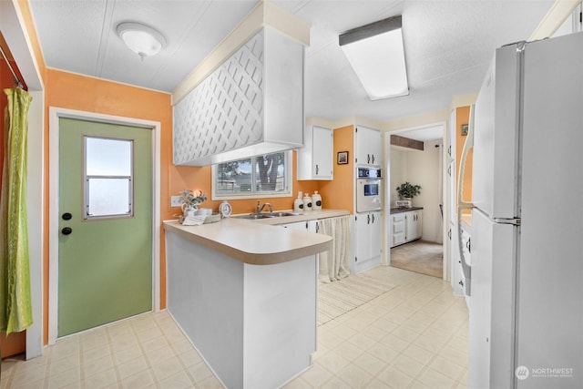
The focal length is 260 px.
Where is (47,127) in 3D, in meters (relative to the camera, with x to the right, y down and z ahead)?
(-2.05, -0.56, 2.16)

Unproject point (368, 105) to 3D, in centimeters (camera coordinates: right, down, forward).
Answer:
(100, -116, 334)

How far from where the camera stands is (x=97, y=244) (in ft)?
8.02

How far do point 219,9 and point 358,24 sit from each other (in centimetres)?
86

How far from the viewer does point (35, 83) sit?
1.91 m

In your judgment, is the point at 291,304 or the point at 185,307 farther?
the point at 185,307

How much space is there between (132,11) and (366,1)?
1.36 m

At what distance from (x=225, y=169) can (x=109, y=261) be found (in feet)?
5.13

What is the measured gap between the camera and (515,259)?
746 millimetres

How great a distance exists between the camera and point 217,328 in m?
1.77

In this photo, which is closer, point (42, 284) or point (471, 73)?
point (42, 284)

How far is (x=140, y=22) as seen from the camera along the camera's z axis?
1609mm

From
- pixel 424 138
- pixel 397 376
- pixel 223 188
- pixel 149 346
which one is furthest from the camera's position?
pixel 424 138

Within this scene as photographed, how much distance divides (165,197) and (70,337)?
146 centimetres

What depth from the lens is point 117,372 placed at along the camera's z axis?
184 cm

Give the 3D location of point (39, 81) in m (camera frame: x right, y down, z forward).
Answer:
(-1.85, -0.83, 1.89)

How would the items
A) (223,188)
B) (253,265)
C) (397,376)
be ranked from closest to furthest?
(253,265), (397,376), (223,188)

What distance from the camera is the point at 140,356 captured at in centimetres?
201

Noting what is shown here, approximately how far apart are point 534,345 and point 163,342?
2.45 meters

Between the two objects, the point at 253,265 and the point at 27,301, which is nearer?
the point at 253,265

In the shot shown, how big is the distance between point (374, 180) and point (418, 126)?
3.33ft

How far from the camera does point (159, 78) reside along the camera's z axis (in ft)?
7.97

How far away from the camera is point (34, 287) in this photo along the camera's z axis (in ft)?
6.59
